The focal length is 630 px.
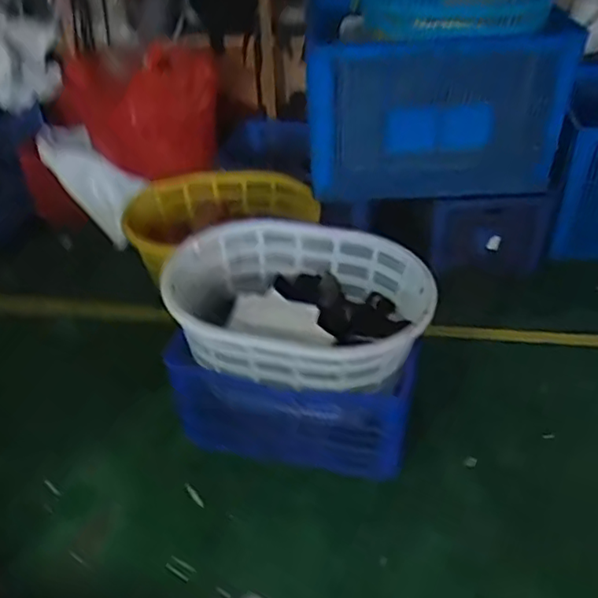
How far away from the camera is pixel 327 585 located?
1.396m

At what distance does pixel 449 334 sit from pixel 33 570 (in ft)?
4.401

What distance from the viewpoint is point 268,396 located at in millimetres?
1484

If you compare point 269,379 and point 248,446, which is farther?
point 248,446

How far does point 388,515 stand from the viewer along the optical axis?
144.0cm

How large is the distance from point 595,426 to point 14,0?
2.402 m

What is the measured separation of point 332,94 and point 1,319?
1.245 m

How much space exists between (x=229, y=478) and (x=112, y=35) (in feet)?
5.613

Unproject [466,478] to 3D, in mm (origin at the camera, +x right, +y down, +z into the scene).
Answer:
(439, 472, 1667)

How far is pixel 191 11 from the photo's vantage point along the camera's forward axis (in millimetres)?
2322

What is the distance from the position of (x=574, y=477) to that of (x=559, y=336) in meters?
0.466

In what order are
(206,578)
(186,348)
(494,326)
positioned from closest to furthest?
(206,578) → (186,348) → (494,326)

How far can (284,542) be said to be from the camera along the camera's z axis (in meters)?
1.439

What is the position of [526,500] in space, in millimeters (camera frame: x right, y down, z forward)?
(601, 532, 1673)

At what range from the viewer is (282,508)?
1477mm

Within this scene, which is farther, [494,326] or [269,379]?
[494,326]

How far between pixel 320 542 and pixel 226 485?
273 millimetres

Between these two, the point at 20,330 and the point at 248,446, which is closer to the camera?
the point at 248,446

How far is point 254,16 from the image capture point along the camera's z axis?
7.242ft

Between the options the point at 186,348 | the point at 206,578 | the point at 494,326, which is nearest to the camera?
the point at 206,578

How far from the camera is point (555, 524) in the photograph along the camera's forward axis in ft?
4.902

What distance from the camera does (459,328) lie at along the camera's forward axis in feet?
6.608

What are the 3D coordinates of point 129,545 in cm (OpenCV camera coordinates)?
(-39.1, 56.9, 146.5)
